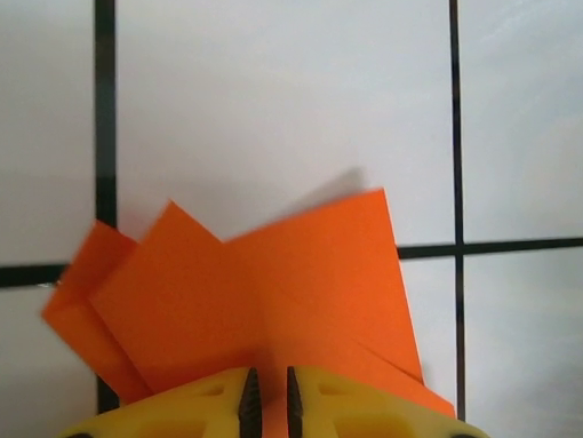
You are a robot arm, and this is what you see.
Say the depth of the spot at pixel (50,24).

7.5 cm.

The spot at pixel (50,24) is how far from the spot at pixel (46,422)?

6.8 cm.

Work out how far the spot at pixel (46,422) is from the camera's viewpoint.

7.3 cm.

